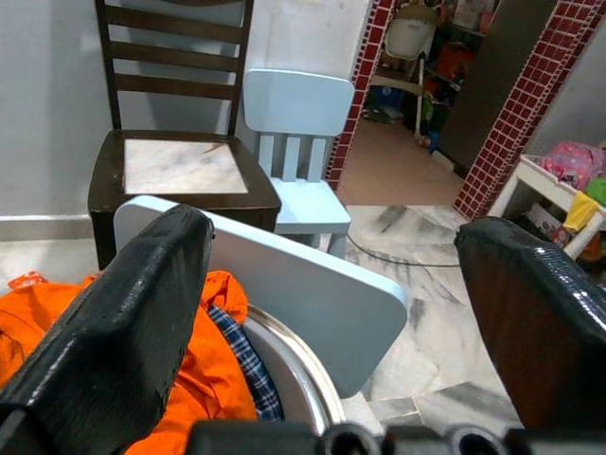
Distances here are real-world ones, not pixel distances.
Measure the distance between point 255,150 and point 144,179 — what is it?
459 millimetres

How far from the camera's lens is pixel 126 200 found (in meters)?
0.810

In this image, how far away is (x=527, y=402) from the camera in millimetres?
74

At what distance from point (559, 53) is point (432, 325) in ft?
4.003

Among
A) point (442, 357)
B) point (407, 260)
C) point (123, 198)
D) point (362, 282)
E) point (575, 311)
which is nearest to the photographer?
point (575, 311)

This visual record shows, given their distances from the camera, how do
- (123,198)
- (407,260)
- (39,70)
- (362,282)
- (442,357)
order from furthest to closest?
(407,260) → (442,357) → (39,70) → (123,198) → (362,282)

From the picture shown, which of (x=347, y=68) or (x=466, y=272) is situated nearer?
(x=466, y=272)

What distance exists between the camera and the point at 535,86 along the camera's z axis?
1.629 meters

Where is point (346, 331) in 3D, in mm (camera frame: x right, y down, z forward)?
(53, 133, 466)

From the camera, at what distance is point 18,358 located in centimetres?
31.9

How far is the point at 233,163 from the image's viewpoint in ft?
3.365

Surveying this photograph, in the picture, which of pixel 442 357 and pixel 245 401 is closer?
pixel 245 401

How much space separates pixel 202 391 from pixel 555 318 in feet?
1.155

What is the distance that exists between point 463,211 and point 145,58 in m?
1.618

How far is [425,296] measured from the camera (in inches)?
55.61

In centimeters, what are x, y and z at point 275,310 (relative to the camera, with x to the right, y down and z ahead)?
(-3.4, 11.0, 47.7)

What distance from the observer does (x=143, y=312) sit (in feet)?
0.202

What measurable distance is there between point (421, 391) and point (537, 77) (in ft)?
4.552

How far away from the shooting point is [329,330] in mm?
471

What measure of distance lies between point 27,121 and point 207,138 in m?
0.474

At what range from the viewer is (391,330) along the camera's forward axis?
449mm

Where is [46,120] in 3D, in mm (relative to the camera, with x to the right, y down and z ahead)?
(-697, -274, 1047)

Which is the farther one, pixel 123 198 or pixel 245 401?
pixel 123 198
